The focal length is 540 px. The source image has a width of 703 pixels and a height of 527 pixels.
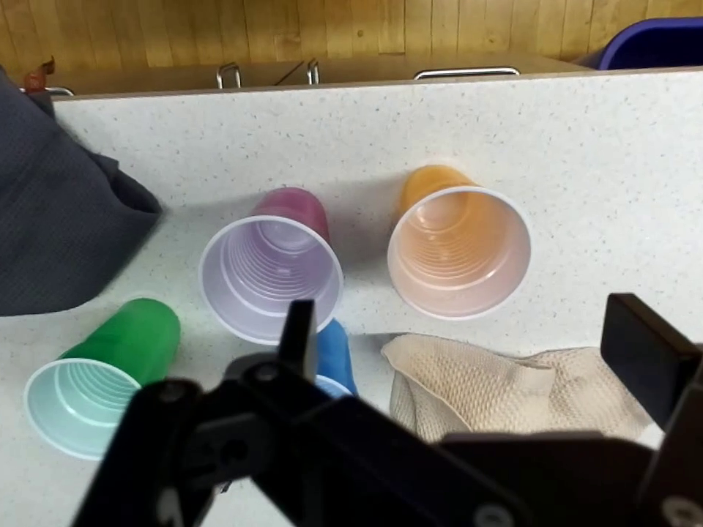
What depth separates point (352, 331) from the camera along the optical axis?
492 mm

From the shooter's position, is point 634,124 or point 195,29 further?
point 195,29

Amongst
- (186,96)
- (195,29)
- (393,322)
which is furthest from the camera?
(195,29)

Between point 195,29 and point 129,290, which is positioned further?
point 195,29

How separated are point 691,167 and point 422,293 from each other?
0.251 metres

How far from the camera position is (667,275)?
1.517 feet

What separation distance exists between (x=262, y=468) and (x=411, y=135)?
34.0 centimetres

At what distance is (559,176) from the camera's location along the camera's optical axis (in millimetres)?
429

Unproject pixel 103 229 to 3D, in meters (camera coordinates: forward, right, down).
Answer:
(0.418, -0.192, -0.026)

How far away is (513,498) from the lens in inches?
2.83

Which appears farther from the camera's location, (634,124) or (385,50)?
(385,50)

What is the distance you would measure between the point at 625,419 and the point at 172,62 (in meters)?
1.148

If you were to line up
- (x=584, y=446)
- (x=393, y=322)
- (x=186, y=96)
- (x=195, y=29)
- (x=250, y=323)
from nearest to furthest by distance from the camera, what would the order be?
(x=584, y=446) < (x=250, y=323) < (x=186, y=96) < (x=393, y=322) < (x=195, y=29)

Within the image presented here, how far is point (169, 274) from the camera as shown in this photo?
47.2 centimetres

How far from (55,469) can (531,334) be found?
0.507 m

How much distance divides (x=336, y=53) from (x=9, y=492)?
1.004 m

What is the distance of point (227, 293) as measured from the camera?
1.234 feet

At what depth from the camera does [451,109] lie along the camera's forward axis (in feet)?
1.340

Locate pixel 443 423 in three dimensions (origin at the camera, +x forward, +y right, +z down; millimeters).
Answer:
(471, 81, 141)

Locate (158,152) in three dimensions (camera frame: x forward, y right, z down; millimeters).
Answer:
(427, -152, -88)

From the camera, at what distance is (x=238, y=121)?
0.415 metres

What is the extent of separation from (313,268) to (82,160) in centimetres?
19.3

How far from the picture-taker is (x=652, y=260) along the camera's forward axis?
456mm
